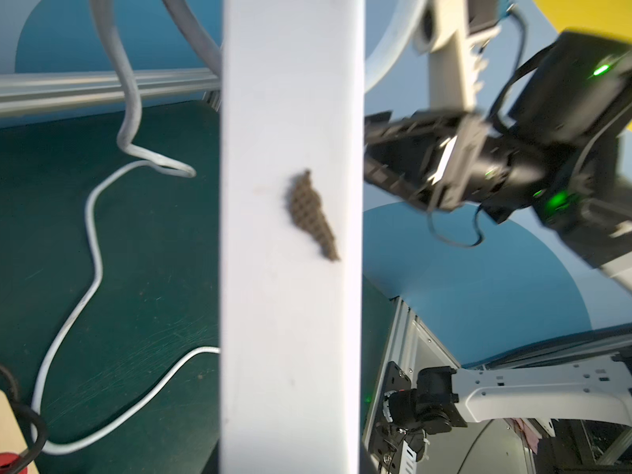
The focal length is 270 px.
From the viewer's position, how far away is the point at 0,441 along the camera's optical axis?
170 millimetres

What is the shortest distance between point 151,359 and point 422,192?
34.7cm

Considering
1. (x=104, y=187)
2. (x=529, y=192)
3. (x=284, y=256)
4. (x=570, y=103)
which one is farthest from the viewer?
(x=104, y=187)

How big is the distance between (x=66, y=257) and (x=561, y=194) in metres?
0.51

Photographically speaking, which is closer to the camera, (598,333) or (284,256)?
(284,256)

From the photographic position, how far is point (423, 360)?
2.260 ft

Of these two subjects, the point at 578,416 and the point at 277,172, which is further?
the point at 578,416

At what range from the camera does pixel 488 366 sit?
76.8 centimetres

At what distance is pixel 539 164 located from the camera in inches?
9.62

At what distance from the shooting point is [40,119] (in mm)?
353

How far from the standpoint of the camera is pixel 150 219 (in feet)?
1.29

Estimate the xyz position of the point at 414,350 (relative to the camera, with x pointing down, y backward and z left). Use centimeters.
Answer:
(26.8, -68.2, -24.2)

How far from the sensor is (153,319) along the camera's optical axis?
1.078ft

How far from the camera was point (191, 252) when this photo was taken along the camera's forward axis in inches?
16.29

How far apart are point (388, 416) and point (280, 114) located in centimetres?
57.7

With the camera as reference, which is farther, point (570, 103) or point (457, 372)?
point (457, 372)

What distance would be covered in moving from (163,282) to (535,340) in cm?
84.9

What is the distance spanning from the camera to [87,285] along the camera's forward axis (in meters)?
0.30

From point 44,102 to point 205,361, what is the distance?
37.8 centimetres

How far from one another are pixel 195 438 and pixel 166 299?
17.2cm

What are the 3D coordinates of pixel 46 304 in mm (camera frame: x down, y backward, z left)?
(71, -262, 306)

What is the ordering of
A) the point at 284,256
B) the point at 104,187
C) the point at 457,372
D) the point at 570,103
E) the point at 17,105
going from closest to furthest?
1. the point at 284,256
2. the point at 570,103
3. the point at 17,105
4. the point at 104,187
5. the point at 457,372

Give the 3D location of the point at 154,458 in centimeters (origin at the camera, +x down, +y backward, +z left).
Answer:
(23.2, -26.2, 18.1)
